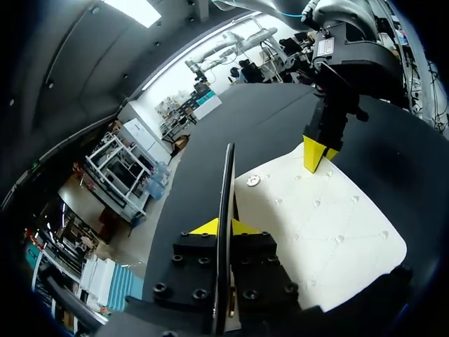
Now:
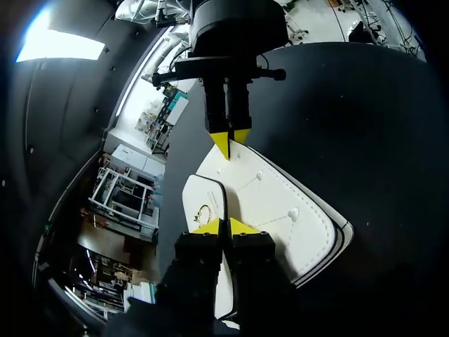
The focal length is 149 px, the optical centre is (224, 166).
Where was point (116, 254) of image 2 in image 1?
[90, 220]
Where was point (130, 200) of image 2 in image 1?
[124, 175]
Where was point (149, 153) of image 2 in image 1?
[158, 137]
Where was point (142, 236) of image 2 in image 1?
[123, 213]
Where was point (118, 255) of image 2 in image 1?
[91, 221]
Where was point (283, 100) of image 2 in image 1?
[350, 137]
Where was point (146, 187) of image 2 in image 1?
[144, 169]
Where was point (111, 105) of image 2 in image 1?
[141, 78]
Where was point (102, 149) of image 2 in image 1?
[116, 116]
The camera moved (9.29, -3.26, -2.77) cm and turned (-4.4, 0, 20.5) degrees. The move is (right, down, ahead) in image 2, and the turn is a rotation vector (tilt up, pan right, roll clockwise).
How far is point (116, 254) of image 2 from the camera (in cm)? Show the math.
Match in image 1: (90, 220)
Lens distortion: too large to triangulate
Estimated depth ≈ 326.8 cm
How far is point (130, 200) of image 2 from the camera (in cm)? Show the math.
Match in image 1: (124, 175)
Lens distortion: too large to triangulate
Estimated depth ≈ 308.9 cm
